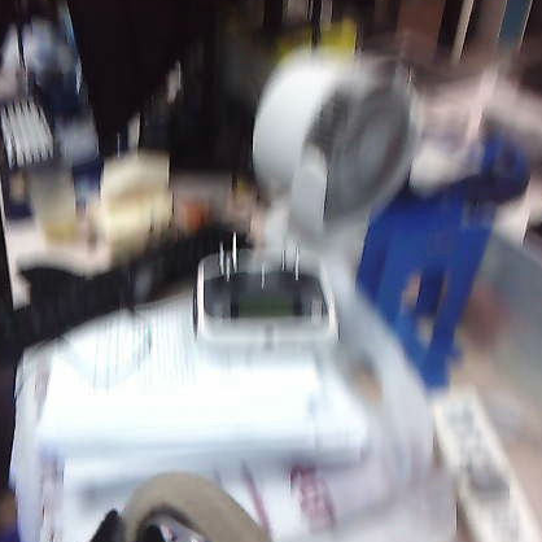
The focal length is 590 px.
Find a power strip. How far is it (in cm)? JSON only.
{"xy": [510, 541], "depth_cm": 56.6}
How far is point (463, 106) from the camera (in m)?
1.428
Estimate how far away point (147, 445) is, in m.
0.643
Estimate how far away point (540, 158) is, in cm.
111.6
